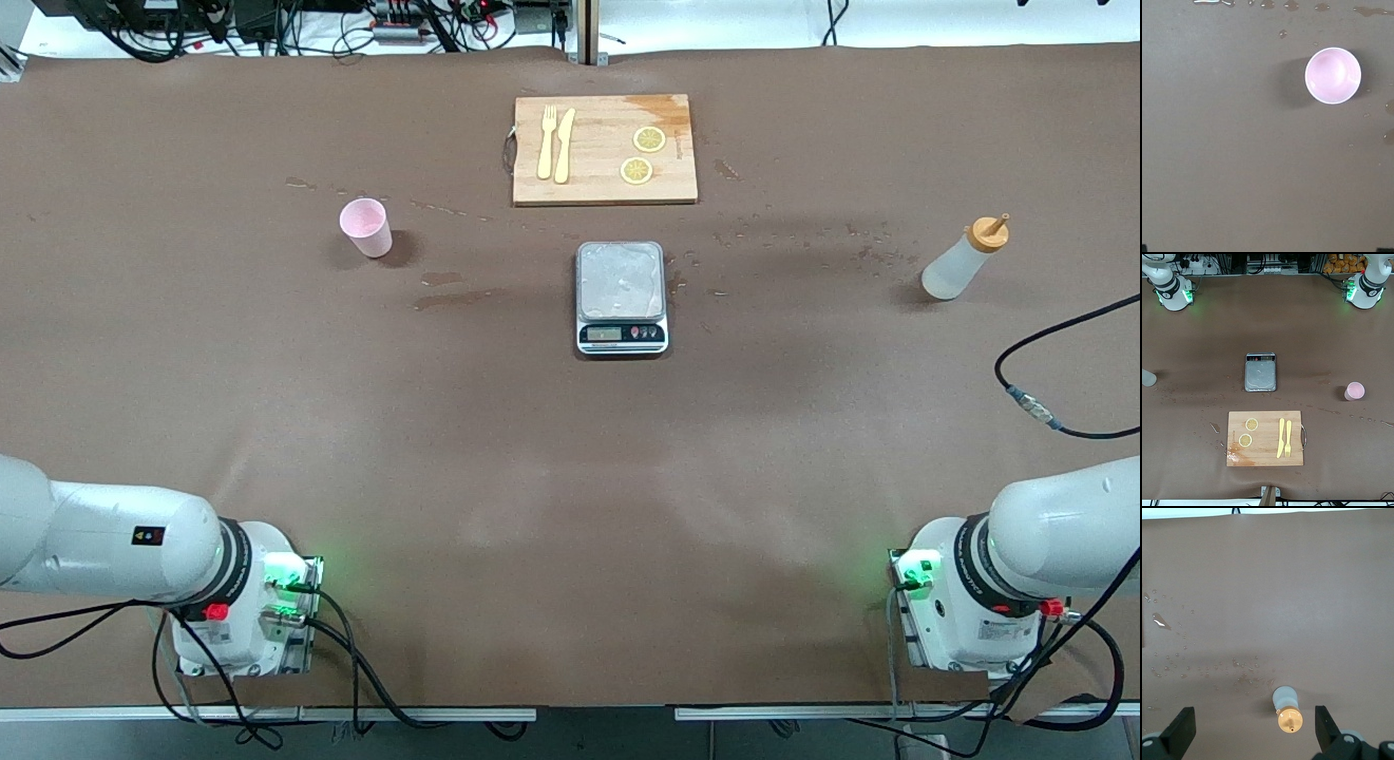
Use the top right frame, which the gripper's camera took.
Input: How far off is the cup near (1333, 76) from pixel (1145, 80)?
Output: That's roughly 29.8 cm.
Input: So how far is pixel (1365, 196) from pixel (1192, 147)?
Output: Around 30.0 cm, point to point.
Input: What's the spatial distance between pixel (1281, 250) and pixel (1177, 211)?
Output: They're about 19.0 cm apart.
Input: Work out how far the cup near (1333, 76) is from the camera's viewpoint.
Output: It's 59.1 cm away.
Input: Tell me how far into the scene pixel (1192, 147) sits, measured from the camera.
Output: Somewhere near 64.2 cm.
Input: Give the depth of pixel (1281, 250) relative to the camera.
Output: Somewhere near 67.0 cm.
